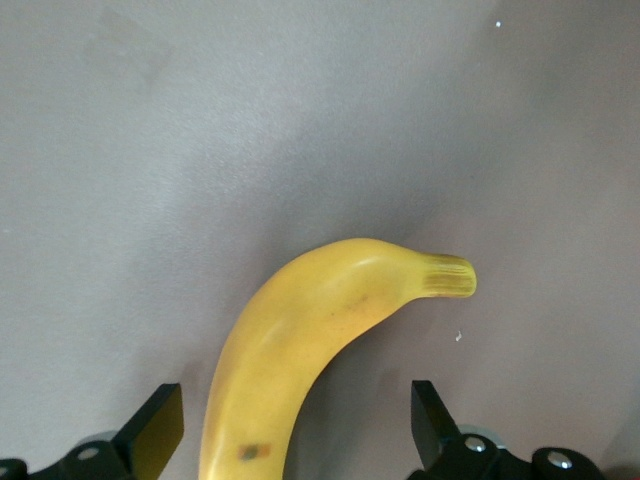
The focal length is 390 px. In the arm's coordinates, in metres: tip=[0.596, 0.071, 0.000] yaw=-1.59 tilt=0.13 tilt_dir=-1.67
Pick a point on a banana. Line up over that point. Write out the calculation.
Banana: at (345, 285)
Going straight down, the gripper lands at: (298, 390)
Gap right in the image ≈ 0.016 m
Gap up in the image ≈ 0.049 m
Image right, in the arm's axes = (cos(yaw), sin(yaw)) = (cos(-1.59), sin(-1.59)) = (-0.019, -1.000)
Image up, in the arm's axes = (-sin(yaw), cos(yaw)) = (1.000, -0.019)
Move = gap right * image right + gap up * image up = 0.016 * (-0.019, -1.000) + 0.049 * (1.000, -0.019) = (0.049, -0.017) m
Goal = tip + move = (0.596, 0.071) + (0.049, -0.017) = (0.645, 0.054) m
Distance to move = sqrt(0.049^2 + (-0.017)^2) = 0.052 m
Already lined up (within 0.02 m)? 0.052 >= 0.02, so no
